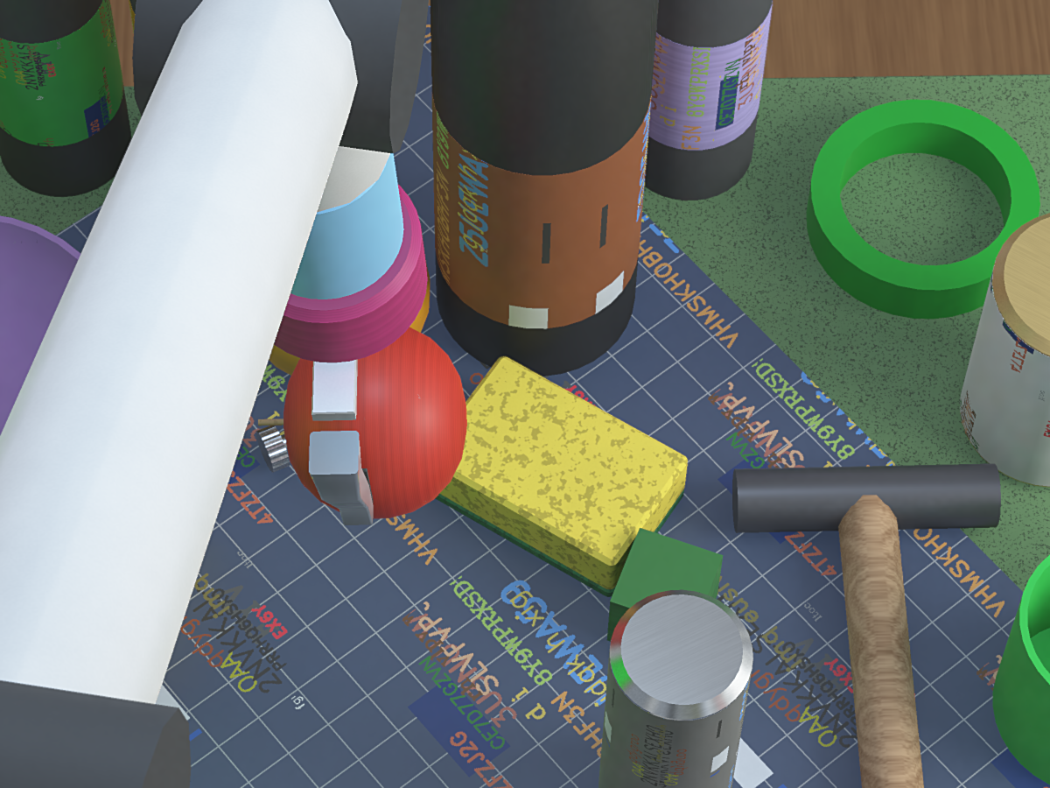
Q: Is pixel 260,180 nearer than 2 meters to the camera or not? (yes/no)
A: yes
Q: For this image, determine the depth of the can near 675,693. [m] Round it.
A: about 1.2 meters
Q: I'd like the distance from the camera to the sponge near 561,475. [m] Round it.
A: about 1.3 meters
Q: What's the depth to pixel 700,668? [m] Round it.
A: about 1.2 meters
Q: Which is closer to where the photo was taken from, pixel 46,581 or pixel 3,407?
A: pixel 46,581
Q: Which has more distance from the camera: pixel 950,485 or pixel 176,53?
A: pixel 950,485
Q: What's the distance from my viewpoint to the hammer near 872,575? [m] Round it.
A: about 1.3 meters
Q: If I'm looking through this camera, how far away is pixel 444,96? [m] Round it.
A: about 1.3 meters
